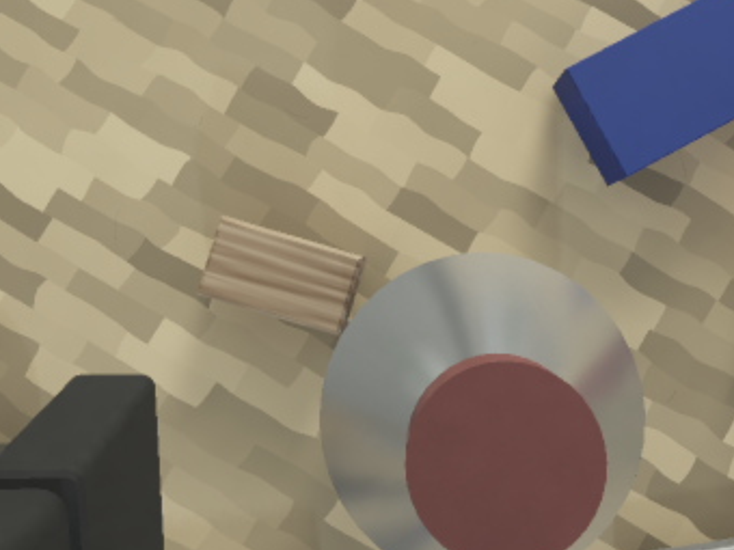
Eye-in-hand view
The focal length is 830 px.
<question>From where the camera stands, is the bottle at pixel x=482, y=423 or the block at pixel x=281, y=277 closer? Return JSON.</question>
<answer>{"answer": "bottle"}</answer>
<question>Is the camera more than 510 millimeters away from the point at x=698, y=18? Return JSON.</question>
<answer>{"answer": false}</answer>
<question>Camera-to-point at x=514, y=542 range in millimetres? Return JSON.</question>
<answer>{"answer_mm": 126}</answer>
